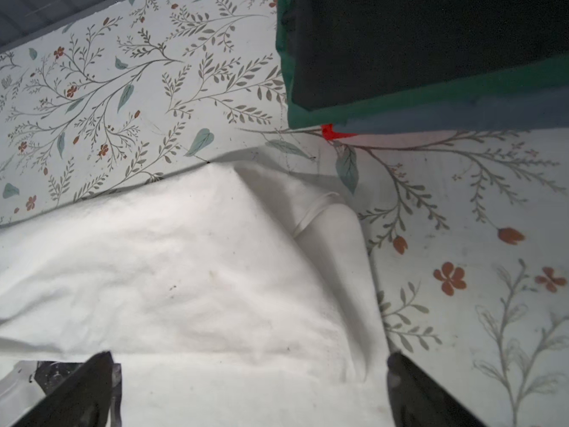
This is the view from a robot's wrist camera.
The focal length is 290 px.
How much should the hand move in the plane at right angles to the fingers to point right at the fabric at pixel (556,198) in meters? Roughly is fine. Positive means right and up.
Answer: [0.17, 0.02]
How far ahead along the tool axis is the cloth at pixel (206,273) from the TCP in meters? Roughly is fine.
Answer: 0.12
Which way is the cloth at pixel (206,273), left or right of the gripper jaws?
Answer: left
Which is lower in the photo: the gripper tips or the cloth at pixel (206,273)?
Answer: the gripper tips
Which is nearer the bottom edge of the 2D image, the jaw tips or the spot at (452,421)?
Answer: the spot at (452,421)
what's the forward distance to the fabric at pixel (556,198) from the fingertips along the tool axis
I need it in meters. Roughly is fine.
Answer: 0.08
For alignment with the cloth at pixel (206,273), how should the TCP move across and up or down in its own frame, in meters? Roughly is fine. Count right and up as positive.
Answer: [-0.03, -0.06]
